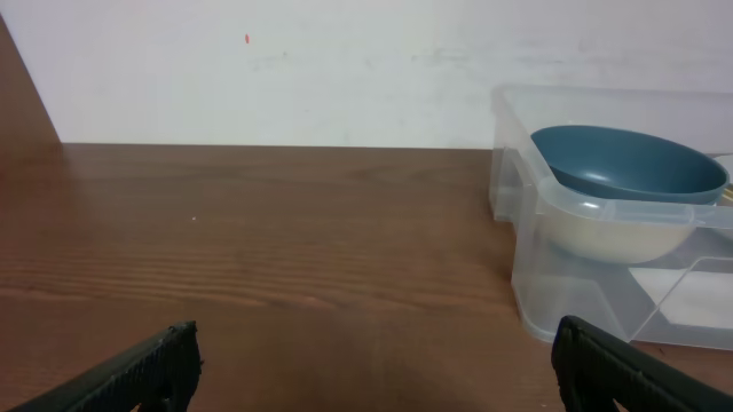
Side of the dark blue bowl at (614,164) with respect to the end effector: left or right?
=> Right.
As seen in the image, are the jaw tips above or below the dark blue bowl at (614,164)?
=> Below.
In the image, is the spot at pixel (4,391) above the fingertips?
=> No.
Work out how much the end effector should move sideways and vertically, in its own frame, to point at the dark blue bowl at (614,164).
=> 282 mm right; 70 mm down.
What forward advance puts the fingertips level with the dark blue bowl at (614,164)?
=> Approximately 332 mm.
